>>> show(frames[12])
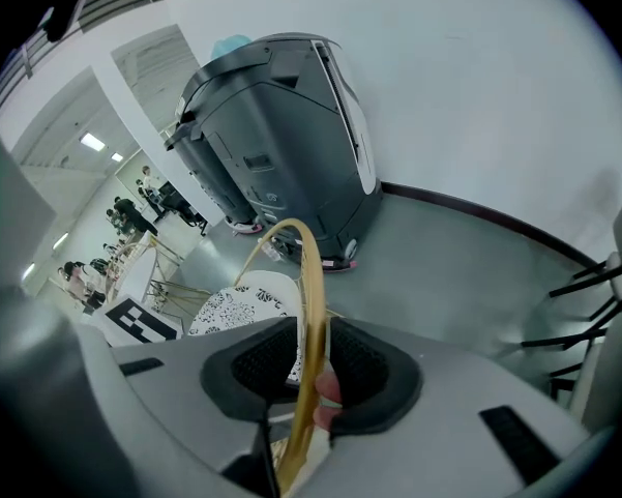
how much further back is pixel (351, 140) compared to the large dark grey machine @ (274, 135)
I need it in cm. about 20.2 cm
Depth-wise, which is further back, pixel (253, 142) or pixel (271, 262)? pixel (271, 262)
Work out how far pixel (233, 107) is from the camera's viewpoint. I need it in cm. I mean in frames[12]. about 33.4 cm
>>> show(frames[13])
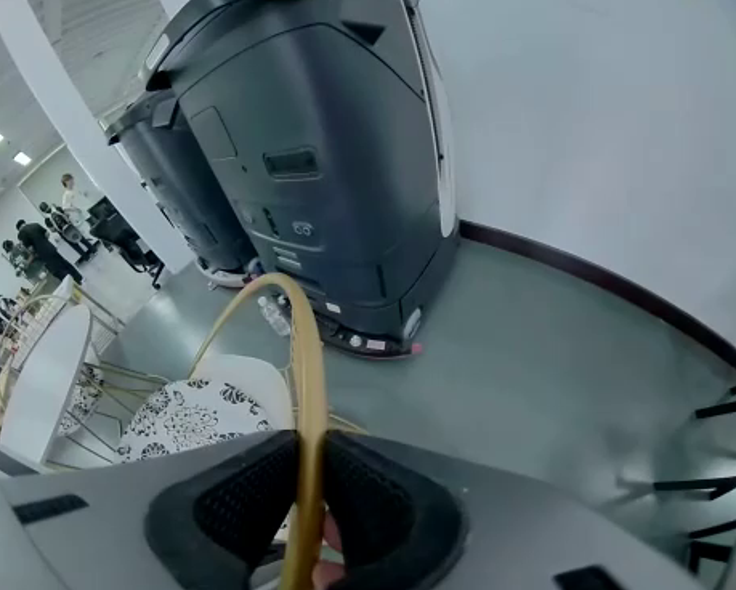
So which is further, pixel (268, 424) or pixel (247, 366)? pixel (247, 366)
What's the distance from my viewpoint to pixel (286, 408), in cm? about 35.4 cm
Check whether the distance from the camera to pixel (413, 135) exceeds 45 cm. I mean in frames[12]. yes
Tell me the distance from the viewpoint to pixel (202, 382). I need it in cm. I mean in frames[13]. about 37.1 cm
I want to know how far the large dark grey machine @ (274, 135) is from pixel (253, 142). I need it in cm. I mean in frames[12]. about 8.2 cm
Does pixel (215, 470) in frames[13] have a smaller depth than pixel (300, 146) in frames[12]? yes
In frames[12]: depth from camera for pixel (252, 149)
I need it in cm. about 45.1 cm
